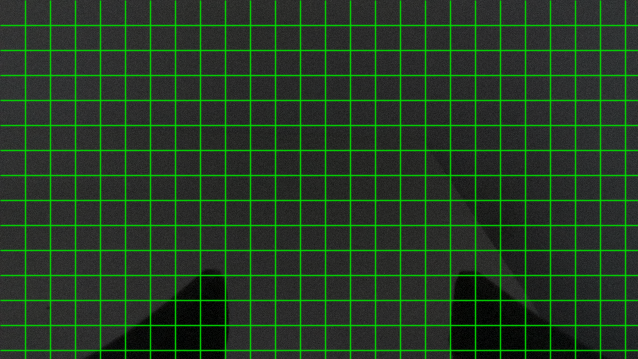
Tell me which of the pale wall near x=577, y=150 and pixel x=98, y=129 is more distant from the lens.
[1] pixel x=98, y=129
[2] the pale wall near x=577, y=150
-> 1
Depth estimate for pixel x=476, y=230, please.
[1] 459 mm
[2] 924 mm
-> 1
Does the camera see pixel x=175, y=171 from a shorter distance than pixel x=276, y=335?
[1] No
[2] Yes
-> 1
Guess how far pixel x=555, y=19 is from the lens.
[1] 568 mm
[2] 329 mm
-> 1
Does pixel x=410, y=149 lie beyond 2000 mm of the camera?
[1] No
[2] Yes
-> 1
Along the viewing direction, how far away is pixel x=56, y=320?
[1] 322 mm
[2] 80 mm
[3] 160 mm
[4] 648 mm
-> 1
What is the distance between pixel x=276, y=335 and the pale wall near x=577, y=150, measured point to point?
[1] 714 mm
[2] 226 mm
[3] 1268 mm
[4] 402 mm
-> 4
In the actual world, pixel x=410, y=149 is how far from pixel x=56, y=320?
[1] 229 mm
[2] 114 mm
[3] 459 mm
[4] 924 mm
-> 3
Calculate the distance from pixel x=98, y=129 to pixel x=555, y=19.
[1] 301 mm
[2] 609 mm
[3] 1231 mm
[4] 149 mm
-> 2
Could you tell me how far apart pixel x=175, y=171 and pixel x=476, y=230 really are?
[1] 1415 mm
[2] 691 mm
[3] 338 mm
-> 3
